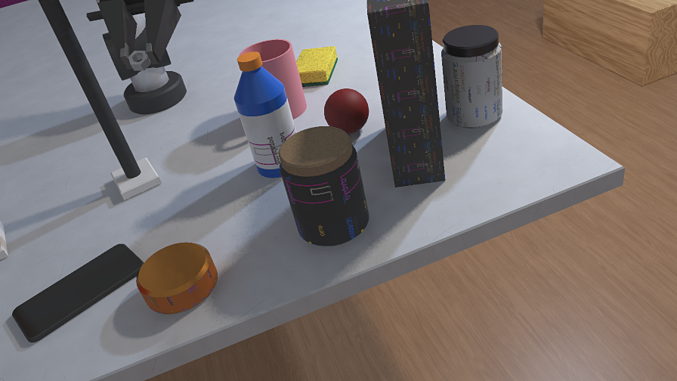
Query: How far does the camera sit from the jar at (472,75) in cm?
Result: 76.1
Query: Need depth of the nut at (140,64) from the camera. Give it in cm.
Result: 61.0
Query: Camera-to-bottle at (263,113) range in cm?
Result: 74.9
